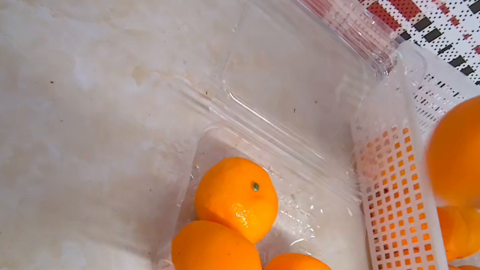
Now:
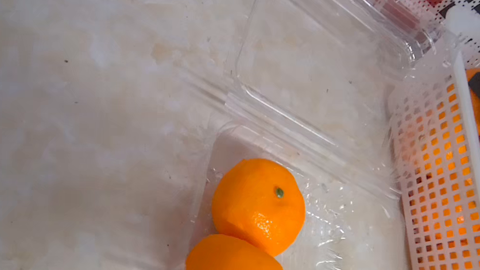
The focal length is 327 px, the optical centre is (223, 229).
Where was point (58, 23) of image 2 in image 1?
[44, 47]
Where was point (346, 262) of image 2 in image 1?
hidden
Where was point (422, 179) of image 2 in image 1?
[380, 193]
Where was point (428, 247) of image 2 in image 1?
[386, 255]
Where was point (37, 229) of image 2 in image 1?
[25, 239]
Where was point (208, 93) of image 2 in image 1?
[185, 112]
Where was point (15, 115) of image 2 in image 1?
[3, 133]
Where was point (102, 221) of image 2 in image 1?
[87, 231]
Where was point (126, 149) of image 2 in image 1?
[109, 164]
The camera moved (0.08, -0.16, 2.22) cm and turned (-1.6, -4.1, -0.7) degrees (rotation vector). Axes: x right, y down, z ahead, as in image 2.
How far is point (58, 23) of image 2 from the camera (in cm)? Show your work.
Same point in image 1: (44, 47)
Lens distortion: small, but non-square pixels can throw off triangulation
Estimated depth ≈ 24.2 cm
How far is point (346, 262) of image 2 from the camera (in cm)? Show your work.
Same point in image 1: hidden, so can't triangulate
Estimated depth ≈ 33.9 cm
